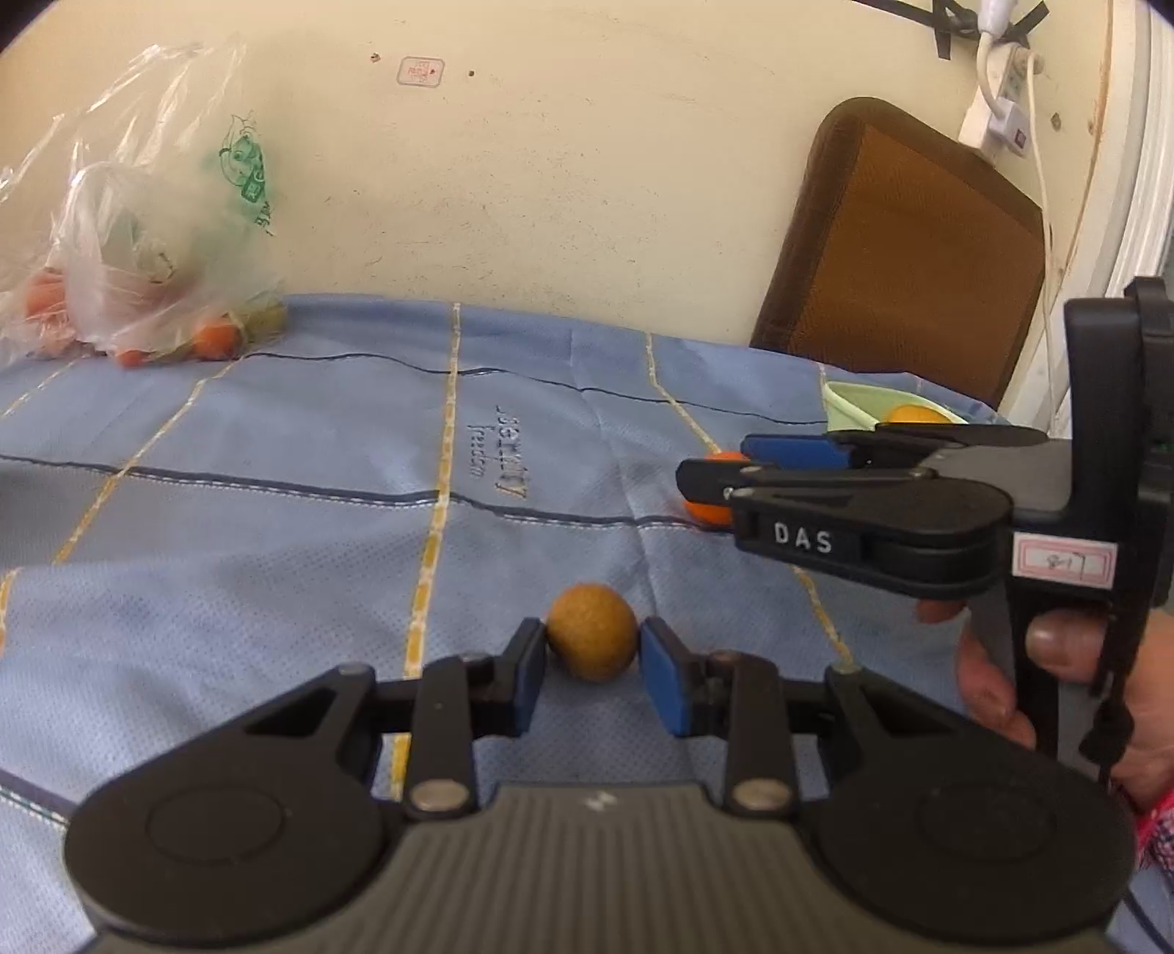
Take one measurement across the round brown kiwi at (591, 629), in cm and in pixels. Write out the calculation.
Actual size: about 2.8 cm
Opposite edges: (591, 583), (591, 682)
Size in the image = 682 - 583 = 99 px
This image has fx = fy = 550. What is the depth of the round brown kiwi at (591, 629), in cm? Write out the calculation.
Distance = focal length * actual size / size in the image = 550 * 2.8 / 99 = 15.6 cm
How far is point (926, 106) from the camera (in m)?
0.348
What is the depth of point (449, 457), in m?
0.252
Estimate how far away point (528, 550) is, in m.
0.209
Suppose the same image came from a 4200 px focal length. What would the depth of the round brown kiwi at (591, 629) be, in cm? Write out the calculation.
Distance = focal length * actual size / size in the image = 4200 * 2.8 / 99 = 118.8 cm
